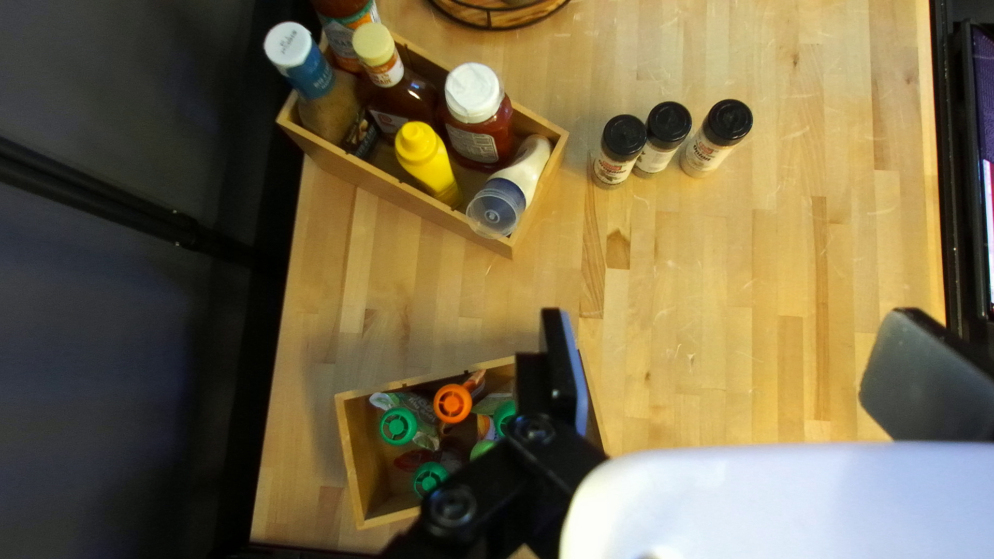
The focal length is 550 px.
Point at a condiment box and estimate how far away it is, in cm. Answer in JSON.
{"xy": [378, 175], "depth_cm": 57.2}
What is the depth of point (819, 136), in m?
0.65
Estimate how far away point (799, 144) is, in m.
0.65
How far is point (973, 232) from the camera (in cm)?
60.8
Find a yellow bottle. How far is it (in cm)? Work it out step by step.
Location: (422, 156)
Edge pixels: (415, 177), (446, 151)
Size in pixels = √((446 - 415)² + (177 - 151)²) = 40 px
True size ≈ 4.0 cm
Distance from the camera = focal length × true size / size in pixels = 550 × 4.0 / 40 = 55.0 cm
